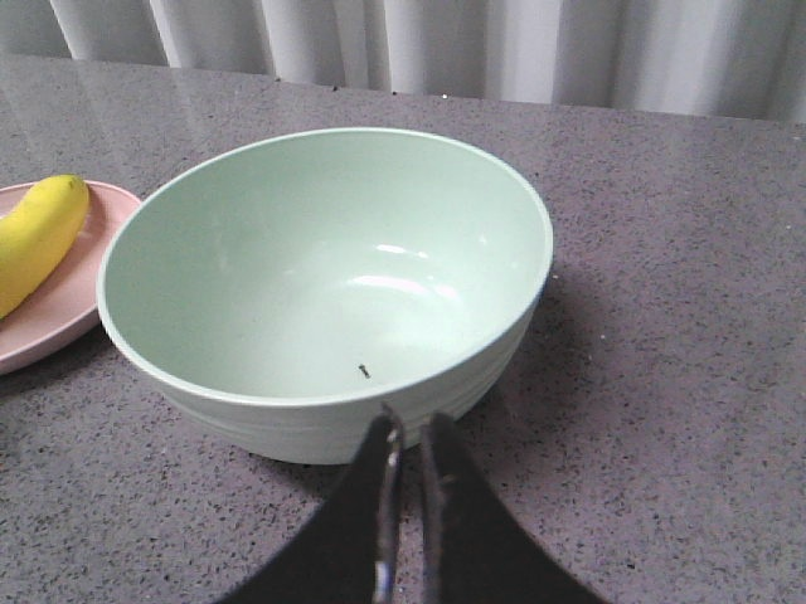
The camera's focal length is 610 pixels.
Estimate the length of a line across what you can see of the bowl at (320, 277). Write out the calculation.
Actual size ≈ 17.4 cm
Edges: (120, 350), (551, 236)
Size in the image = √((551 − 120)² + (350 − 236)²) = 446 px
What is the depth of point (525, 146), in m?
0.519
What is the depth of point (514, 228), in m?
0.301
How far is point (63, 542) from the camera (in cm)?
27.3
